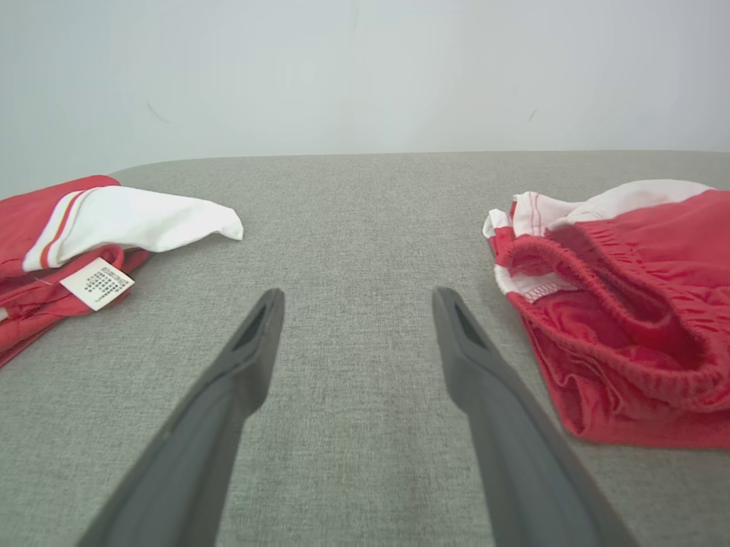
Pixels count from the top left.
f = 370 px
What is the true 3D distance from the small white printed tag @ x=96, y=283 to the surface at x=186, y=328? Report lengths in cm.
6.4 centimetres.
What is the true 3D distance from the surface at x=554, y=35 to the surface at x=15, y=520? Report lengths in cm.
73.8 centimetres.
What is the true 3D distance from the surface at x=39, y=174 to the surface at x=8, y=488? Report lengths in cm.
74.0 centimetres.
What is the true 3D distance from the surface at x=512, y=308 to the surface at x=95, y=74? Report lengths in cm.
71.0 centimetres.
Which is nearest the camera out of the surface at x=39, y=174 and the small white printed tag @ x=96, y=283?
The small white printed tag @ x=96, y=283.
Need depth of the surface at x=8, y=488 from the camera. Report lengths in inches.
5.8 inches.
